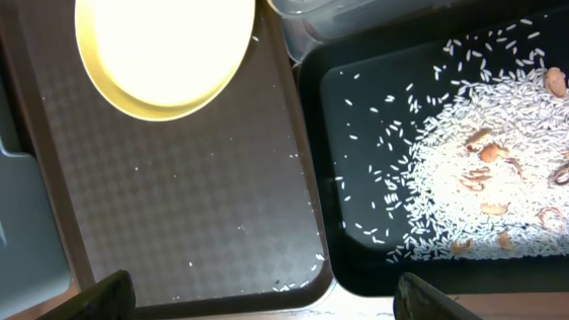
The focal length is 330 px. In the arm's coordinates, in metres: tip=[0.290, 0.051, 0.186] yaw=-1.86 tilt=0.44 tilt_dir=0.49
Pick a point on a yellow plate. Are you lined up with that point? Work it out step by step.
Yellow plate: pixel (163, 47)
Where the gripper would land: (334, 196)
Offset right in the image ≈ -0.162 m
Offset up in the image ≈ 0.134 m
Image right, in the arm's axes = (cos(yaw), sin(yaw)) = (cos(-1.86), sin(-1.86)) = (-0.285, -0.958)
Image up, in the arm's axes = (-sin(yaw), cos(yaw)) = (0.958, -0.285)
Move = offset right · image right + offset up · image up = -0.162 · (-0.285, -0.958) + 0.134 · (0.958, -0.285) = (0.175, 0.117) m
Goal = tip + move = (0.290, 0.051) + (0.175, 0.117) = (0.465, 0.168) m
Distance to move = √(0.175² + 0.117²) = 0.211 m
Lined up (within 0.02 m)? 0.211 ≥ 0.02, so no
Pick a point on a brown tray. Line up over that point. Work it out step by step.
Brown tray: pixel (183, 195)
Where the gripper would land: (334, 196)
Offset right in the image ≈ -0.147 m
Offset up in the image ≈ -0.008 m
Image right, in the arm's axes = (cos(yaw), sin(yaw)) = (cos(-1.86), sin(-1.86)) = (-0.285, -0.958)
Image up, in the arm's axes = (-sin(yaw), cos(yaw)) = (0.958, -0.285)
Move = offset right · image right + offset up · image up = -0.147 · (-0.285, -0.958) + (-0.008) · (0.958, -0.285) = (0.034, 0.143) m
Goal = tip + move = (0.290, 0.051) + (0.034, 0.143) = (0.324, 0.194) m
Distance to move = √(0.034² + 0.143²) = 0.147 m
Lined up before moving (within 0.02 m)? 0.147 ≥ 0.02, so no
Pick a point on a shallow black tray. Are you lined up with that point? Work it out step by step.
Shallow black tray: pixel (392, 54)
Where the gripper would land: (334, 196)
Offset right in the image ≈ 0.041 m
Offset up in the image ≈ 0.112 m
Image right, in the arm's axes = (cos(yaw), sin(yaw)) = (cos(-1.86), sin(-1.86)) = (-0.285, -0.958)
Image up, in the arm's axes = (-sin(yaw), cos(yaw)) = (0.958, -0.285)
Move = offset right · image right + offset up · image up = 0.041 · (-0.285, -0.958) + 0.112 · (0.958, -0.285) = (0.096, -0.071) m
Goal = tip + move = (0.290, 0.051) + (0.096, -0.071) = (0.386, -0.020) m
Distance to move = √(0.096² + (-0.071)²) = 0.119 m
Lined up (within 0.02 m)? 0.119 ≥ 0.02, so no
